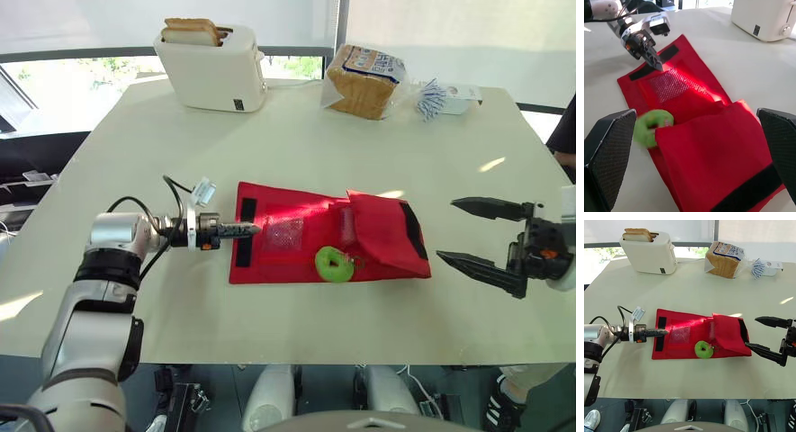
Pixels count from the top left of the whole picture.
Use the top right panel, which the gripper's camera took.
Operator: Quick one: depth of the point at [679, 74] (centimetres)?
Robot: 37.0 centimetres
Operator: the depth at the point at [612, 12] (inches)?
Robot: 14.8 inches
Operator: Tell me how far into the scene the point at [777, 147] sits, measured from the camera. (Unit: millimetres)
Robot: 85 millimetres
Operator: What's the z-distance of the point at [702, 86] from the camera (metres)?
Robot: 0.354 metres
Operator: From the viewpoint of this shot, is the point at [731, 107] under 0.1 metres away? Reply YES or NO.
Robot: NO
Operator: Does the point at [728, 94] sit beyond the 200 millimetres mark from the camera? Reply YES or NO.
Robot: YES
